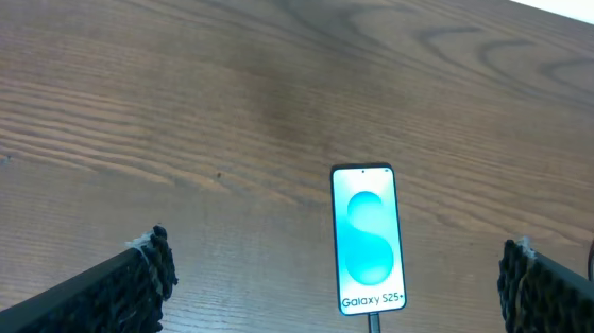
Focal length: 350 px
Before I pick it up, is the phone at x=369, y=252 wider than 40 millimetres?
yes
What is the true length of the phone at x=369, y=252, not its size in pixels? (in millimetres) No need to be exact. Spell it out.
one hundred sixty millimetres
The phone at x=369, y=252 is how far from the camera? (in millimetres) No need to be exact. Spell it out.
three hundred eighty-one millimetres
